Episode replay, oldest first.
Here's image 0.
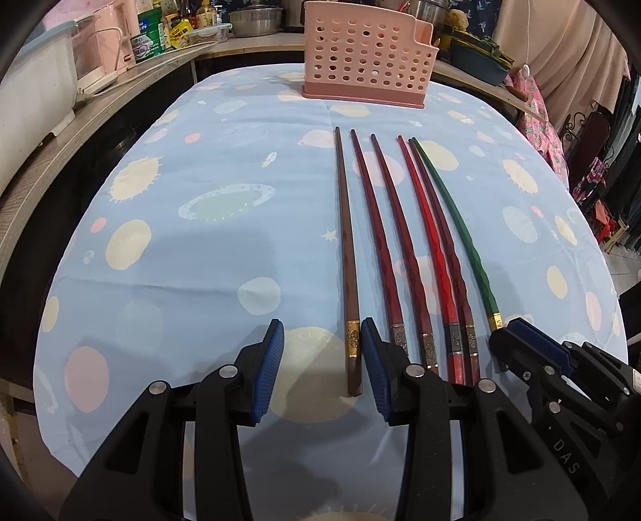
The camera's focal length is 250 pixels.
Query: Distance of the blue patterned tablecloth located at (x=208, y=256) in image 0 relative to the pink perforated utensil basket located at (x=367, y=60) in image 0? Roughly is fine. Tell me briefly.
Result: Somewhere around 0.30 metres.
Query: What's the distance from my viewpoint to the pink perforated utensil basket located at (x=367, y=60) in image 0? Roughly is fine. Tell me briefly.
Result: The camera is 0.24 metres from the pink perforated utensil basket located at (x=367, y=60) in image 0.
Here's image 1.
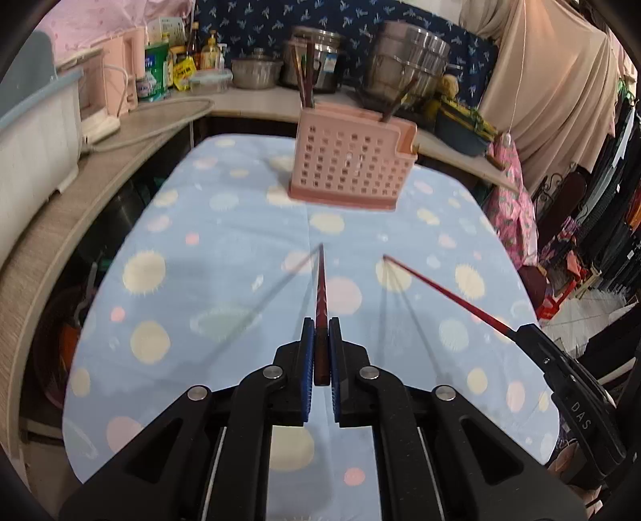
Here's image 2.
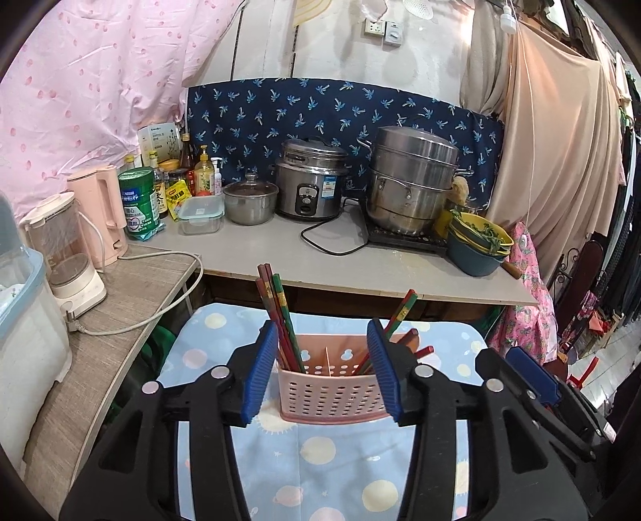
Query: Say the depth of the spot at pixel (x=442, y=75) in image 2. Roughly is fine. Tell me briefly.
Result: Close to 0.82 metres.
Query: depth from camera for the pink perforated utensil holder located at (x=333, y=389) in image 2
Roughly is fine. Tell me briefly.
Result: Its depth is about 0.26 metres.
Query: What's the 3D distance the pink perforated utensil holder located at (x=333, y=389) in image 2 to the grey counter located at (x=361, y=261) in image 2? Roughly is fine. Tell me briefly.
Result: Best guess: 0.45 metres.
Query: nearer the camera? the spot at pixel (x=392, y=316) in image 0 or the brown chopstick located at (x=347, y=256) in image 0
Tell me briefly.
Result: Looks like the spot at pixel (x=392, y=316) in image 0.
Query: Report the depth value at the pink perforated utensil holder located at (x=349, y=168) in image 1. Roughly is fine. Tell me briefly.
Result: 0.34 metres from the camera.
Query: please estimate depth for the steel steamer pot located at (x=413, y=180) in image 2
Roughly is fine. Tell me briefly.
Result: It's 0.64 metres away.
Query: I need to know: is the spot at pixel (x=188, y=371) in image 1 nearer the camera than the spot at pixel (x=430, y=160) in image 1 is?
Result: yes
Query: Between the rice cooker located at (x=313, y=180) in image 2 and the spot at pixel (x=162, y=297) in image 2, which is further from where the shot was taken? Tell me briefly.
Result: the rice cooker located at (x=313, y=180) in image 2
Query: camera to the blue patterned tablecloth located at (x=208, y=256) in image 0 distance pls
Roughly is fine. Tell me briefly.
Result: 0.15 metres or so.
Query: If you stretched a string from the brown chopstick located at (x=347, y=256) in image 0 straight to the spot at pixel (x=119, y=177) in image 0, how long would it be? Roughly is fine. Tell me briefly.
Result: Estimated: 0.25 metres.
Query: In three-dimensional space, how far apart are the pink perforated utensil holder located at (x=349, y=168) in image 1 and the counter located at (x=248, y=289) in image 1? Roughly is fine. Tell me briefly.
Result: ~0.22 metres
